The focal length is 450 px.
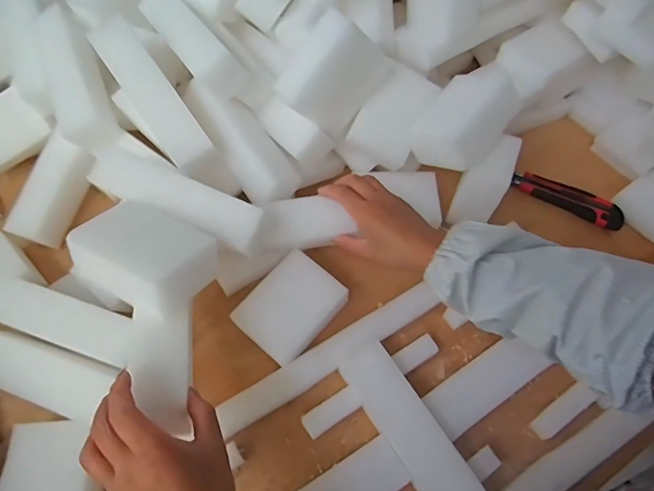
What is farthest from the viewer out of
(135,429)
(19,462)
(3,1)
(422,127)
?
(3,1)

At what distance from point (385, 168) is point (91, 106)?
38.3 cm

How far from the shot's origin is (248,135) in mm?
550

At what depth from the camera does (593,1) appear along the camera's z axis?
21.10 inches

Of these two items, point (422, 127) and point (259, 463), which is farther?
point (422, 127)

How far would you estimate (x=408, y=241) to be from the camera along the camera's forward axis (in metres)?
0.455

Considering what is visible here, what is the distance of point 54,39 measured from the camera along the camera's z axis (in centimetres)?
56.8

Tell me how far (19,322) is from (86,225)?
178 mm

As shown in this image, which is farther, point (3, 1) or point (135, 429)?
point (3, 1)

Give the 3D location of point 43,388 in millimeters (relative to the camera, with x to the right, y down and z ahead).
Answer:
(-285, 143, 455)

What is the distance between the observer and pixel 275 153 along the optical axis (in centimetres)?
56.2

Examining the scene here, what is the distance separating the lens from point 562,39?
0.595m

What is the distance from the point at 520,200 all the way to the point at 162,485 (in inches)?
22.56

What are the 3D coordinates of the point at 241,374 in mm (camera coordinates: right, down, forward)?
(-101, 152, 535)

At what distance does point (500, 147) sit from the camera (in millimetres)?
538

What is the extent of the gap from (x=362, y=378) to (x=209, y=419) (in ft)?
0.658

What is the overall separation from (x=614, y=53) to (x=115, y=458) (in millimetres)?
657

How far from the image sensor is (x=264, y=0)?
547 millimetres

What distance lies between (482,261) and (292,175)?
251mm

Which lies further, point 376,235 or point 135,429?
point 376,235

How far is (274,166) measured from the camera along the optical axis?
0.551 meters

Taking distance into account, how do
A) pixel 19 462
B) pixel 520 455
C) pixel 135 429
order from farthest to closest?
pixel 520 455
pixel 19 462
pixel 135 429

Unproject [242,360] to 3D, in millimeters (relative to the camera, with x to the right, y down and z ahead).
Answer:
(-101, 137, 542)
